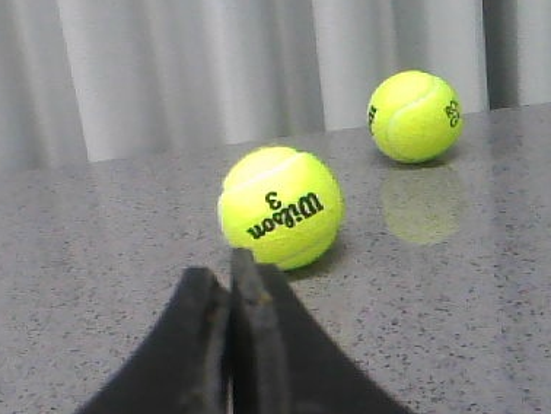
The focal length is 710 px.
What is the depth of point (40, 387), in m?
0.323
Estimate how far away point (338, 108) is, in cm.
66.2
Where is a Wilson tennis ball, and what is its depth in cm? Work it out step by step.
Position in the image: (279, 207)
Opposite edges: (222, 189), (339, 224)
Apparent size = sqrt((339 - 222)**2 + (224 - 189)**2) = 122 px
Actual size ~ 6.5 cm
Distance from the camera = focal length * actual size / apparent size = 710 * 6.5 / 122 = 37.8 cm
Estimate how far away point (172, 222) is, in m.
0.496
